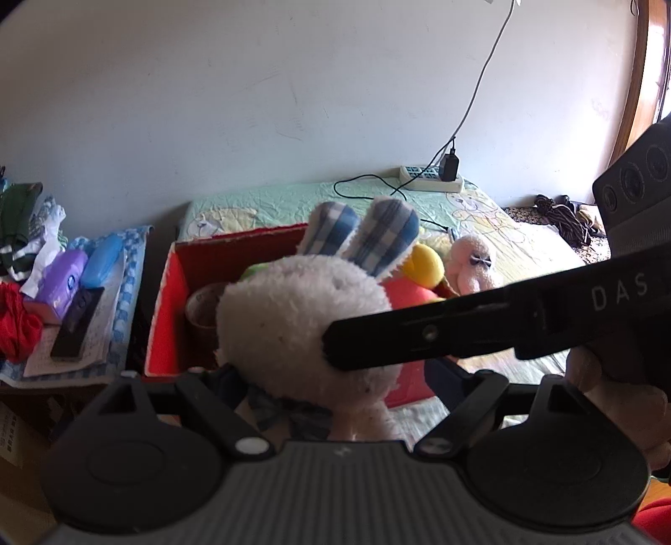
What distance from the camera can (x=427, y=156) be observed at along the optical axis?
0.797 meters

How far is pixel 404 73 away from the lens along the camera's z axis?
2.059 feet

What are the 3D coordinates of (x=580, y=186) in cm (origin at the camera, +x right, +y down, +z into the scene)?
(104.5, -40.7, 104.7)

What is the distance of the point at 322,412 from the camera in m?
0.114

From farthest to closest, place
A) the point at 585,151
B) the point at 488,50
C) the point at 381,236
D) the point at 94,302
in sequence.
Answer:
the point at 585,151 > the point at 488,50 > the point at 94,302 > the point at 381,236

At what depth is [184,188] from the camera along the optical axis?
2.179 ft

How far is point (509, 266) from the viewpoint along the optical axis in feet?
1.780

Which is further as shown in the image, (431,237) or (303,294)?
(431,237)

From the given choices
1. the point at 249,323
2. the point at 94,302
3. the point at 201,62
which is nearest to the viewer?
the point at 249,323

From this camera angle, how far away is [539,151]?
0.881 metres

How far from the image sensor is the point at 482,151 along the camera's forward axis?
83.0cm

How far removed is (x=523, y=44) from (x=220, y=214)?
0.964 meters

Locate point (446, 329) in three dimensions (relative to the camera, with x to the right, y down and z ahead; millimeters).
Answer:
(30, 15, 88)

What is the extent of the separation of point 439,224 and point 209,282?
47.0cm

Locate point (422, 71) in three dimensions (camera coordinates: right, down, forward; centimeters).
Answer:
(19.2, -51.0, 63.0)

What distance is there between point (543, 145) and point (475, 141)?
1.076ft

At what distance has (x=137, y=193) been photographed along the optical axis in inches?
24.55

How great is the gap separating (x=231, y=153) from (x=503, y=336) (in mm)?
721

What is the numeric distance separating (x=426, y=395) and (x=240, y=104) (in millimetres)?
656

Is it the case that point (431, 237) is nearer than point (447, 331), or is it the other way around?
point (447, 331)

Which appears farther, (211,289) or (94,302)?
(94,302)

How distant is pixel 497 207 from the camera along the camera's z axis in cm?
72.5

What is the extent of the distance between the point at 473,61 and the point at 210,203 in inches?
30.24
